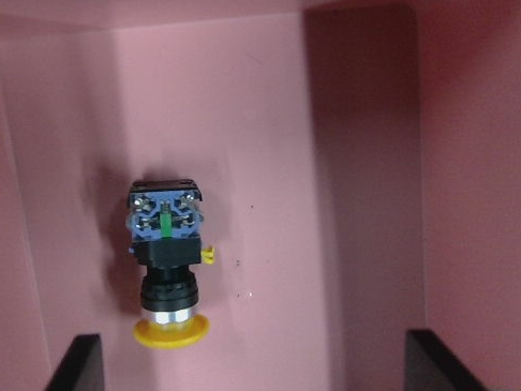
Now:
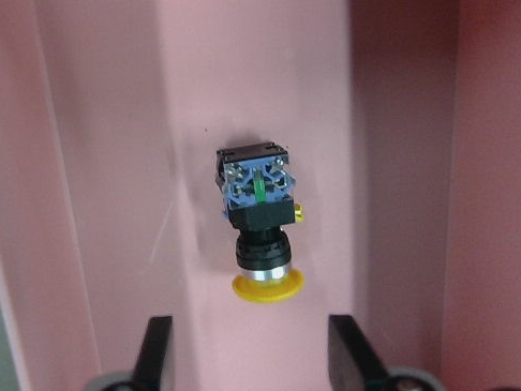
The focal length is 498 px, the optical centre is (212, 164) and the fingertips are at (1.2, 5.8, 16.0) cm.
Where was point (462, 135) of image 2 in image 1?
[431, 192]
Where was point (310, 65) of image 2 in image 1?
[270, 124]
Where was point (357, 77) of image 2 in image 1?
[319, 136]
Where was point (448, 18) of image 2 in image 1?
[409, 77]
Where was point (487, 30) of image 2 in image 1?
[447, 85]
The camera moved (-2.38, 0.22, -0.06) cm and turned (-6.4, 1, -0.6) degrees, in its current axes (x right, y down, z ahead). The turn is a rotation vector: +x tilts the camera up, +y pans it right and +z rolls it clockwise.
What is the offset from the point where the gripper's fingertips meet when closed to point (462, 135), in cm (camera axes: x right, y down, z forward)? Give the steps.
Match in image 1: (431, 192)
Lens distortion: small
Without the rotation = (431, 192) rotated by (6.4, -1, 0.6) degrees = (421, 139)
Parallax in x = 421 - 462 = -41 px
Pixels from centre = 421 - 212 = 209 px
Depth = (focal length * move right - pixels from centre * move ahead) / parallax = (498 * (-2.38) - 209 * (-0.06)) / (-41) = (-1185.24 - (-12.54)) / (-41) = -1172.7 / (-41) = 28.6 cm
Right of the camera = (x - centre x) * depth / focal length = (462 - 212) * 28.6 / 498 = 14.4 cm
Down from the camera = (y - centre y) * depth / focal length = (135 - 164) * 28.6 / 498 = -1.7 cm
From the fingertips = (right, down, depth) - fingertips = (14.4, -1.7, 28.6) - (1.2, 5.8, 16.0) = (13.2, -7.5, 12.6) cm
Would the fingertips close on that exact spot? no
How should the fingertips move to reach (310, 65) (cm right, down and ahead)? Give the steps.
Match in image 1: (270, 124)
Lens distortion: small
Without the rotation = (270, 124) rotated by (6.4, -1, 0.6) degrees = (263, 68)
Parallax in x = 263 - 310 = -47 px
Pixels from centre = 263 - 212 = 51 px
Depth = (focal length * move right - pixels from centre * move ahead) / parallax = (498 * (-2.38) - 51 * (-0.06)) / (-47) = (-1185.24 - (-3.06)) / (-47) = -1182.18 / (-47) = 25.2 cm
Right of the camera = (x - centre x) * depth / focal length = (310 - 212) * 25.2 / 498 = 5.0 cm
Down from the camera = (y - centre y) * depth / focal length = (65 - 164) * 25.2 / 498 = -5.0 cm
From the fingertips = (right, down, depth) - fingertips = (5.0, -5.0, 25.2) - (1.2, 5.8, 16.0) = (3.8, -10.8, 9.2) cm
Would the fingertips close on that exact spot? no
